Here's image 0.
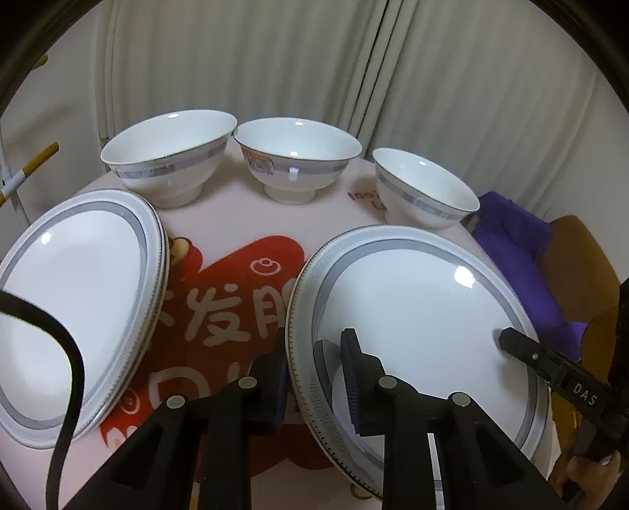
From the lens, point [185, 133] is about 8 inches away.
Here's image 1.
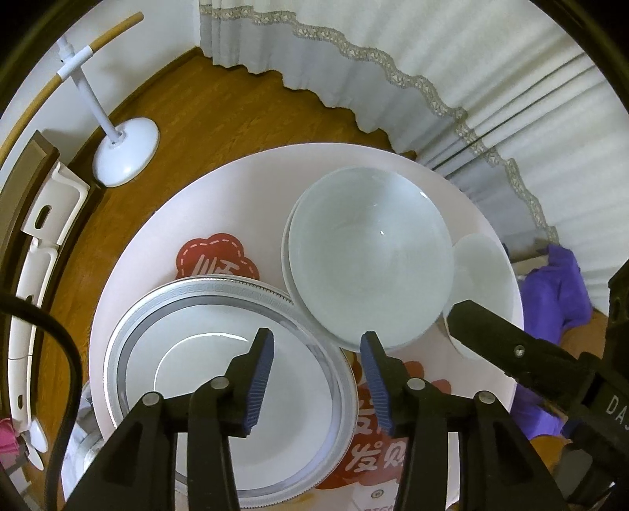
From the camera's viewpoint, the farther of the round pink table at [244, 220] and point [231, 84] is point [231, 84].
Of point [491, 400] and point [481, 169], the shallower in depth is point [491, 400].
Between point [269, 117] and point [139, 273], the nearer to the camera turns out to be point [139, 273].
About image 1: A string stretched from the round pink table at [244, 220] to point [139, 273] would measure 5 inches.
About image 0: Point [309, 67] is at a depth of 27 inches.
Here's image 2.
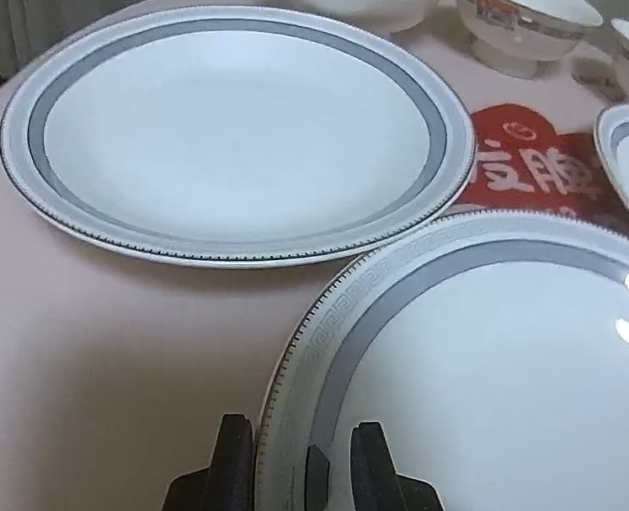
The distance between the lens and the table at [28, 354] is 6 inches.
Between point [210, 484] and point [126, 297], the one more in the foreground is point [210, 484].
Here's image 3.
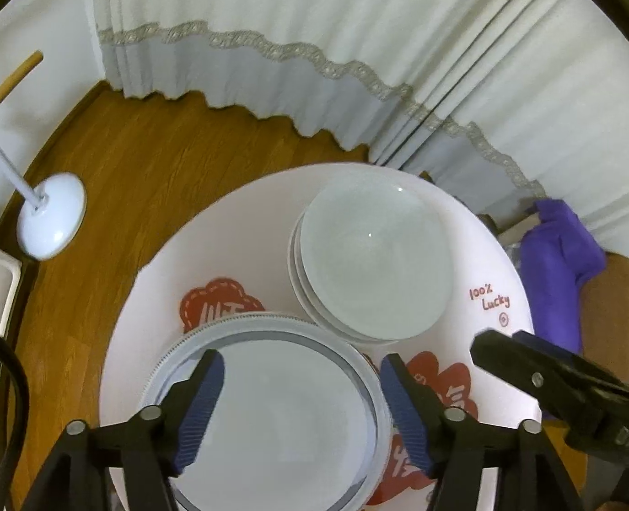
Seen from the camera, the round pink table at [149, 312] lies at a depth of 9 inches.
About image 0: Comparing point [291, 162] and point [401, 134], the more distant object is point [401, 134].
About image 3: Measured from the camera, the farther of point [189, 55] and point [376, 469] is point [189, 55].
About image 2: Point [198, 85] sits 10 inches from the camera.
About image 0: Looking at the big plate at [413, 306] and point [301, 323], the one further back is the big plate at [413, 306].
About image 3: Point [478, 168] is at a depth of 46 inches.
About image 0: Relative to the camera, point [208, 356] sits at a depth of 5 inches.
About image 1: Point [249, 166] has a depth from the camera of 9 inches.
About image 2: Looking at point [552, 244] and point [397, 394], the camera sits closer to point [397, 394].
